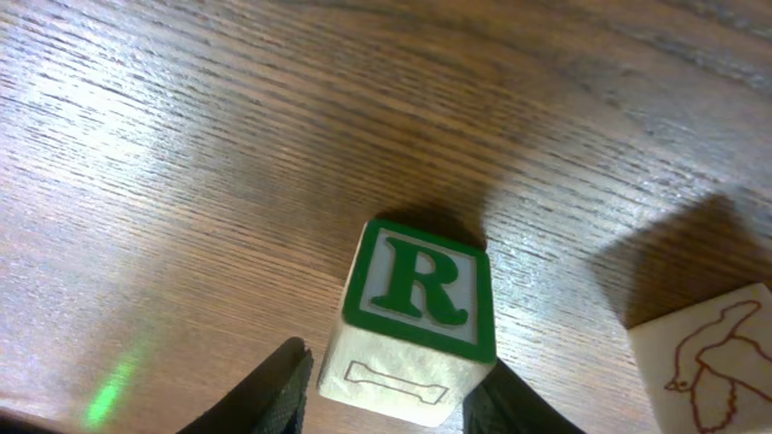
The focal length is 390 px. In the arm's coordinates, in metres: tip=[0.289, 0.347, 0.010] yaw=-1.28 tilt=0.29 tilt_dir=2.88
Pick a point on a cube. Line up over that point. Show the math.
Cube: pixel (411, 349)
Going straight down, the gripper lands at: (381, 359)
Gap right in the picture ~ 0.007 m
Gap up in the picture ~ 0.023 m
Picture right, in the arm's axes = (cos(yaw), sin(yaw)) = (cos(-1.28), sin(-1.28)) = (0.287, -0.958)
Picture up, in the arm's axes = (-sin(yaw), cos(yaw)) = (0.958, 0.287)
Move = gap right * picture right + gap up * picture up = 0.007 * (0.287, -0.958) + 0.023 * (0.958, 0.287) = (0.024, 0.000) m
Goal = tip + move = (0.289, 0.347) + (0.024, 0.000) = (0.313, 0.347) m
Length of the move = sqrt(0.024**2 + 0.000**2) = 0.024 m
Lined up before moving (within 0.02 m)? 0.024 >= 0.02, so no
